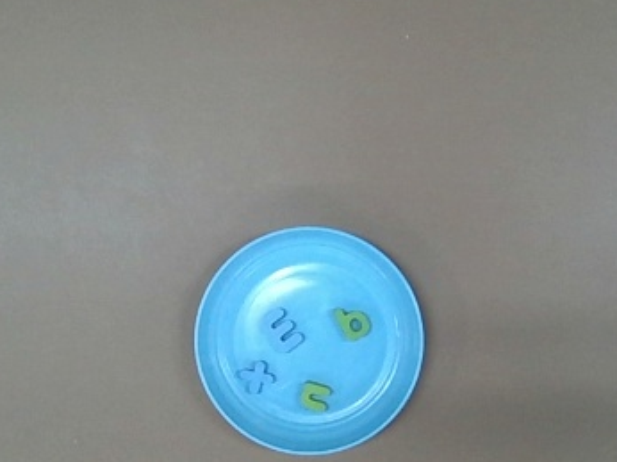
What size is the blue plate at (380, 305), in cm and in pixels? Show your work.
True span ≈ 20.1 cm
Opposite edges: (200, 377), (418, 304)
Span in the image = √((418 - 200)² + (377 - 304)²) = 230 px
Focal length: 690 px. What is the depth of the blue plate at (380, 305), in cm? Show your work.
Distance = focal length × true span / span in the image = 690 × 20.1 / 230 = 60.3 cm
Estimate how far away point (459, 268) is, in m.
0.626
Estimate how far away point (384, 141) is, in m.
0.624
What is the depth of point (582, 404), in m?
0.629
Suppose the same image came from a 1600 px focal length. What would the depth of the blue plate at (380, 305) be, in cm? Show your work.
Distance = focal length × true span / span in the image = 1600 × 20.1 / 230 = 139.8 cm
